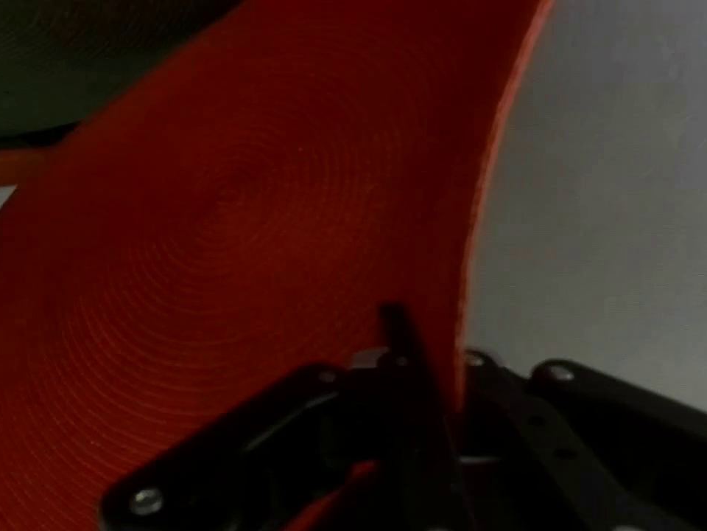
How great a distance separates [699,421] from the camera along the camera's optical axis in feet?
0.355

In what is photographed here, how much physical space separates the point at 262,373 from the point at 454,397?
8.4cm

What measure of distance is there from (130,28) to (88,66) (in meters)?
0.046

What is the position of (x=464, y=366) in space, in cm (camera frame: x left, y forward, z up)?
(-2.5, 12.6, -2.3)

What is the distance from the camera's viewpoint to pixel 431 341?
14.0 cm

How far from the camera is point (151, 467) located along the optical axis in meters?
0.090

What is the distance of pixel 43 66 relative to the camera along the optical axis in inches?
13.34

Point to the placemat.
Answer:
(169, 259)

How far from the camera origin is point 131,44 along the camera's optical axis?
0.353 m

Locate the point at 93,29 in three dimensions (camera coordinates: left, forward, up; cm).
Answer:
(16.2, 32.6, 14.6)

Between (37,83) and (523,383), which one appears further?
(37,83)

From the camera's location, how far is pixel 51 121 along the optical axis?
41.0 cm

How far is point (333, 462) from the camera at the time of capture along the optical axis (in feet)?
0.404

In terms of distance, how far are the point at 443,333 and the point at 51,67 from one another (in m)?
0.336

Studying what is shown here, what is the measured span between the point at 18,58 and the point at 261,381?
27.8 cm

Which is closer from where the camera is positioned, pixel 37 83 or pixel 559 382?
pixel 559 382

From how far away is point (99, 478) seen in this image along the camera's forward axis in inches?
7.23
